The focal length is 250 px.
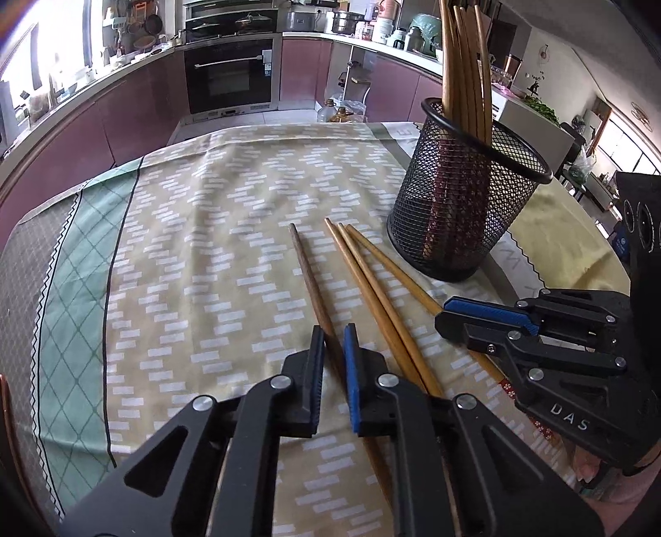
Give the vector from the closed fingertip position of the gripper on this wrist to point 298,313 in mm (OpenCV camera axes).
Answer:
(-18, -9, 7)

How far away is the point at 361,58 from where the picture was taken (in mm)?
1175

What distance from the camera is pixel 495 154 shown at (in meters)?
0.09

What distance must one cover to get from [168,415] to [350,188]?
0.20 meters

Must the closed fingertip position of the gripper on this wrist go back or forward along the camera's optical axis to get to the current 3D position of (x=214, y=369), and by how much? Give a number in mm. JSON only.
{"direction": "back", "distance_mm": 19}

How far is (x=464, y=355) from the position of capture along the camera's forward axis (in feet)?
0.43

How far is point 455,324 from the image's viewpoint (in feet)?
0.41

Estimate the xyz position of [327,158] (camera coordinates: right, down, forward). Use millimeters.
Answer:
(-4, -104, 230)

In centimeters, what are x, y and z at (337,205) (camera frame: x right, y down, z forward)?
(0.4, -4.7, 19.1)

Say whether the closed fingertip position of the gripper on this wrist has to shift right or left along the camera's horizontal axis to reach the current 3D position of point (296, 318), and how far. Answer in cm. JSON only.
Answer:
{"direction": "left", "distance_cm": 1.9}

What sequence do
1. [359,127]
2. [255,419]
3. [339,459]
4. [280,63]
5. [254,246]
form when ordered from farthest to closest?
[280,63], [359,127], [254,246], [339,459], [255,419]

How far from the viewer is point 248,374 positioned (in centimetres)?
11.4

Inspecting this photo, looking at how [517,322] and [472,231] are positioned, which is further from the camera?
[472,231]

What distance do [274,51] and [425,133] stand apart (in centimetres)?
225.6

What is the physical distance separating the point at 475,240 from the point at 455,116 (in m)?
0.08

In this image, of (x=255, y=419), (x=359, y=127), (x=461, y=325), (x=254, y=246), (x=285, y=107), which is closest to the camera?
(x=255, y=419)

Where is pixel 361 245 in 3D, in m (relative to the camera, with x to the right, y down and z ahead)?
(0.020, -0.015, 0.171)

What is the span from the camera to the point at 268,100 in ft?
6.19

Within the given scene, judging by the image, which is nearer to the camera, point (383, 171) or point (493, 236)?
point (493, 236)

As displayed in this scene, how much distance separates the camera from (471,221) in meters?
0.12

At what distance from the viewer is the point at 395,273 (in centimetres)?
15.9

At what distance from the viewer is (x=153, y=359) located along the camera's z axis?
107 millimetres

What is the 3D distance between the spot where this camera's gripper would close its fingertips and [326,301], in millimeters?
20

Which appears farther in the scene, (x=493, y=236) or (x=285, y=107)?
(x=285, y=107)

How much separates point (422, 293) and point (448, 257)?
28 millimetres

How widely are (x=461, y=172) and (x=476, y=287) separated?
92 mm

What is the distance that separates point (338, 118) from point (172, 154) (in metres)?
1.42
